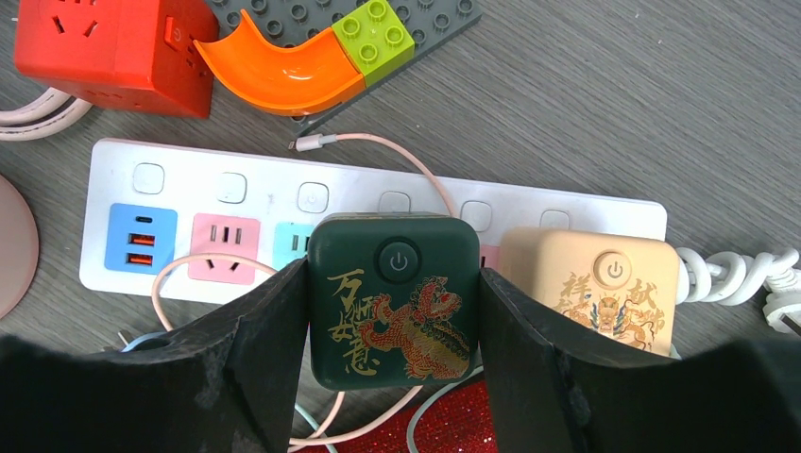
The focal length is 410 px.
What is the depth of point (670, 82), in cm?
24.4
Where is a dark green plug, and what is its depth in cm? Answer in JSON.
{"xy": [393, 261], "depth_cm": 12.9}
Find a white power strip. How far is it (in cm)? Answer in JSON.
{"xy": [284, 192], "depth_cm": 20.7}
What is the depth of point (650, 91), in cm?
24.3
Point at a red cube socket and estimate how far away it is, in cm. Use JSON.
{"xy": [107, 49], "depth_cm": 17.5}
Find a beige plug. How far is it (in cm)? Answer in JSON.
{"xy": [602, 277], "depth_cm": 15.1}
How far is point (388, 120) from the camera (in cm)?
23.9
